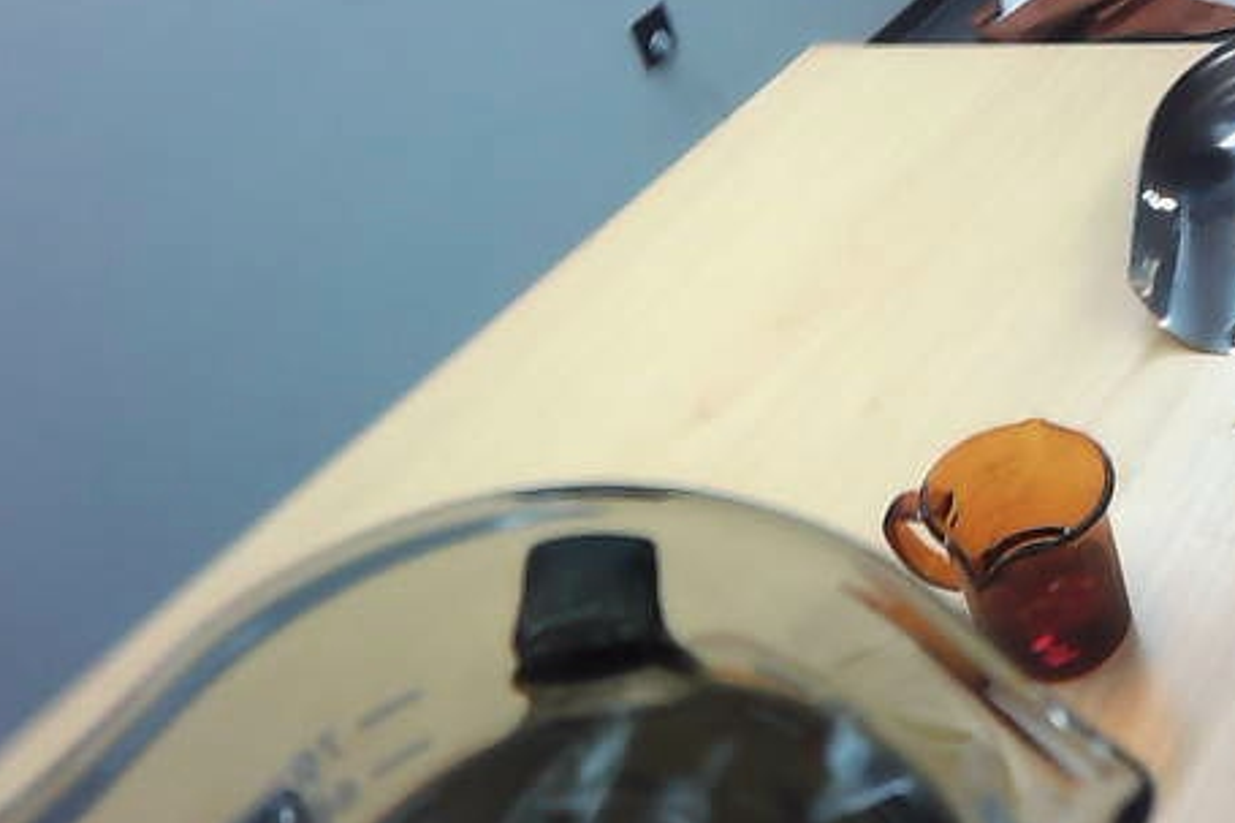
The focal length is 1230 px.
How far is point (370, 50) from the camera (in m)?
1.758
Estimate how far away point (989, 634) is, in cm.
38.7
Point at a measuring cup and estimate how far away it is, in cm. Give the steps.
Pixel: (1002, 528)
Edge pixels: (947, 451), (1126, 630)
Apparent span = sqrt((1126 - 947)**2 + (630 - 451)**2) = 253 px
Real span ~ 7.8 cm
Distance = focal length * real span / apparent span = 1230 * 7.8 / 253 = 37.9 cm
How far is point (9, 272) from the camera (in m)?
1.459
